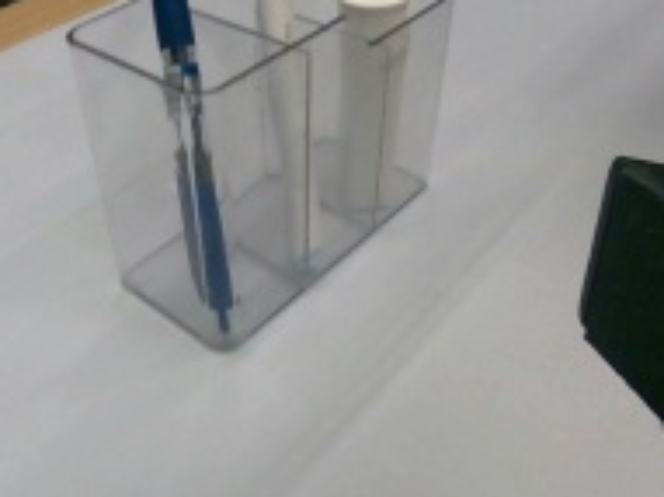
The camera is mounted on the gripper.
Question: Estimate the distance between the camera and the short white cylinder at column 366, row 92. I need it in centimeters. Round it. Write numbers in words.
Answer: Twenty-five centimetres.

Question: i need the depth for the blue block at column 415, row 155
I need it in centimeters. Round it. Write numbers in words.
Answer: Not in frame.

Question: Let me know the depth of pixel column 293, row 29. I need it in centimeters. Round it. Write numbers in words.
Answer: Twenty-seven centimetres.

